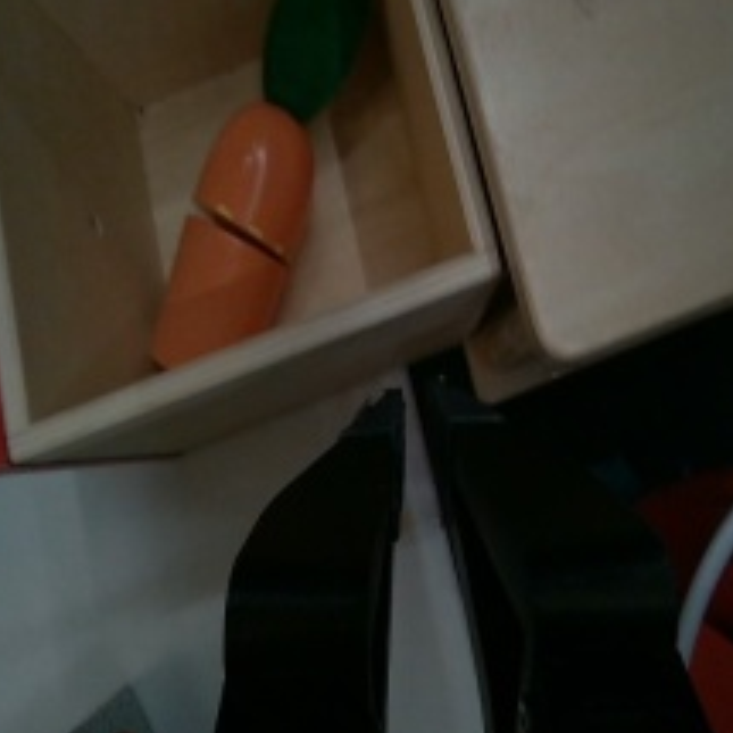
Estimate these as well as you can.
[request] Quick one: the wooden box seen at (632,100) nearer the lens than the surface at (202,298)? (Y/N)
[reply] Y.
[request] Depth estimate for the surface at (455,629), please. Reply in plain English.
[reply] Depth: 20.3 cm.
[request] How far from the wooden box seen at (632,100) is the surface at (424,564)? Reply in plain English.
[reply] Estimated: 14.4 cm.
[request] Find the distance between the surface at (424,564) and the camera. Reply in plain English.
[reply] That's 20.7 cm.
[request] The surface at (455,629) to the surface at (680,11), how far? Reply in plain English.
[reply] That's roughly 16.5 cm.
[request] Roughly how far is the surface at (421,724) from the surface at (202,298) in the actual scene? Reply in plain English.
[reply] Around 14.0 cm, point to point.
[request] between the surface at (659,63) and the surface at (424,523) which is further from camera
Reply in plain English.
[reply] the surface at (424,523)
